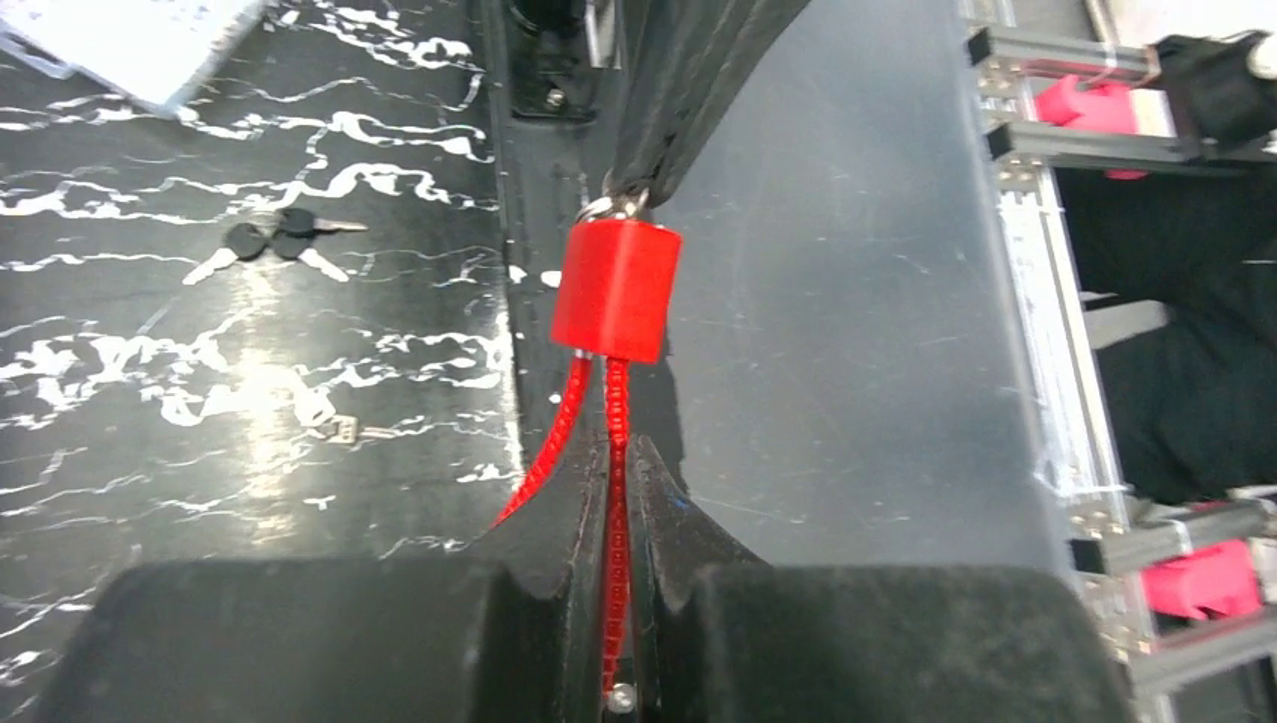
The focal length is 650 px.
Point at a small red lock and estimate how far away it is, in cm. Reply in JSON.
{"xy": [622, 252], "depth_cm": 14.0}
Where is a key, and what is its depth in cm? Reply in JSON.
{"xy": [241, 241], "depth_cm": 42.0}
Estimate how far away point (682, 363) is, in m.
0.510
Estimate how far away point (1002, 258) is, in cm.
64.6
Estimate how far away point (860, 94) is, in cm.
62.4
